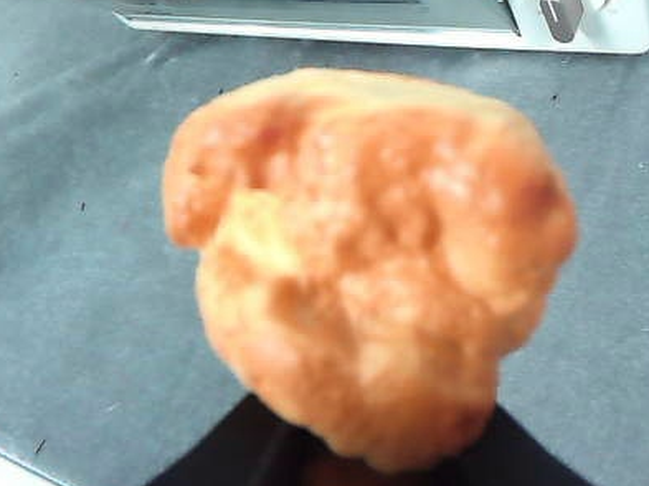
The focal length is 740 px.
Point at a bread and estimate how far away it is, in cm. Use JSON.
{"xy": [367, 257], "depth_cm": 8.0}
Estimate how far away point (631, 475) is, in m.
0.31
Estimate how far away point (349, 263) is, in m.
0.08
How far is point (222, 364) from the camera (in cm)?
41.2
